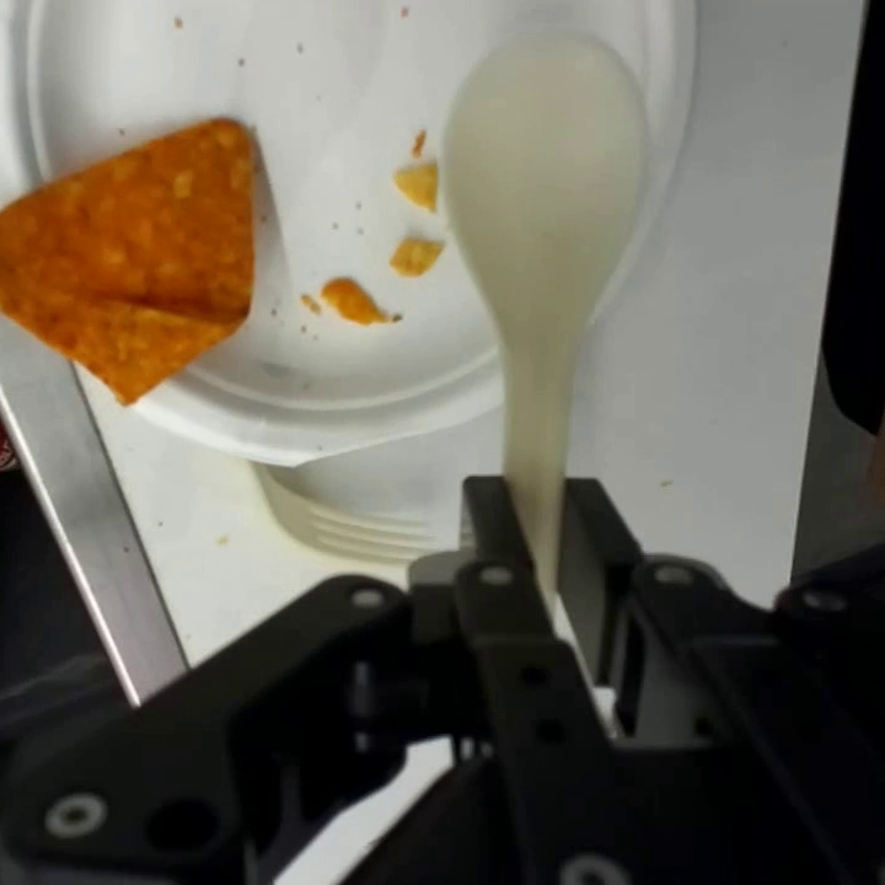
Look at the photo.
I want to know how far the tortilla chip at 110,262 is from the white plate at 82,75. Answer in m. Reply in plain English.
I get 0.034m.
Measure the width of the tortilla chip at 110,262 from the image. Answer in m. Reply in plain English.
0.051m
Where along the depth axis is the spoon, counting from the camera? Answer in m. Reply in plain English.
Its depth is about 0.165m.
What distance is the tortilla chip at 110,262 from the camera at? Answer in m. Reply in plain English.
0.175m, roughly.
